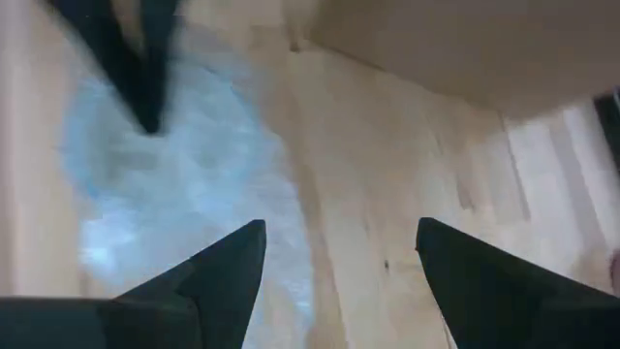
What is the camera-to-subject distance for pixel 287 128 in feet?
0.880

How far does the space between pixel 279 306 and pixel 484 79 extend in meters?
0.260

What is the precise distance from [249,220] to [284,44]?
16.5 cm

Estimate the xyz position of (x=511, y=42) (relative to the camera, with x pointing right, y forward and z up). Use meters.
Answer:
(0.154, 0.239, 0.103)

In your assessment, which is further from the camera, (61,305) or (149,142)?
(149,142)

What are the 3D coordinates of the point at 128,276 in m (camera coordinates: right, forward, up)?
(-0.121, 0.207, -0.067)

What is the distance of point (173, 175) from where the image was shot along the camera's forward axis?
0.762 ft

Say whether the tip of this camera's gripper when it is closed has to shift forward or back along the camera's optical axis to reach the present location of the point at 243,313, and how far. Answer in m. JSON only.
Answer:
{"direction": "back", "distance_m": 0.026}

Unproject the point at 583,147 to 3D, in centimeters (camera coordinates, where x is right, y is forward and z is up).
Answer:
(28.3, 32.3, 2.9)

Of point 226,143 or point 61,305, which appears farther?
point 226,143

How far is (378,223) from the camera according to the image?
25.3 cm

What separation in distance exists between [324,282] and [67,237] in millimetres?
179

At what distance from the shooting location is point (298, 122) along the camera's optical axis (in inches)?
10.72

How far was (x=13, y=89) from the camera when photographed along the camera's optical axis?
232mm

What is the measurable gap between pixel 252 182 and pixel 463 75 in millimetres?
210

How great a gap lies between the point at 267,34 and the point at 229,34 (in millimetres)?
35

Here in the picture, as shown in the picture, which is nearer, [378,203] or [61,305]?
[61,305]

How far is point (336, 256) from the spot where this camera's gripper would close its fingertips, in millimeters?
142

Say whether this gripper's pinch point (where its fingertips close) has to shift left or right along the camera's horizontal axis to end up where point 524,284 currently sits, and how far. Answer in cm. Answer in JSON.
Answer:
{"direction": "right", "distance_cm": 3.2}

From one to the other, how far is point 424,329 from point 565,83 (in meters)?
0.235

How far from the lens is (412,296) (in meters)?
0.243

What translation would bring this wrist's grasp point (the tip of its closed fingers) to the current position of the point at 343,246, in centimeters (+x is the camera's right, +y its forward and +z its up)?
(1.5, 13.7, -3.7)

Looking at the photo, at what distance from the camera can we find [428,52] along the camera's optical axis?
269 millimetres

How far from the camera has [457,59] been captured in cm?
26.7

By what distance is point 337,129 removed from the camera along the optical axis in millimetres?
275
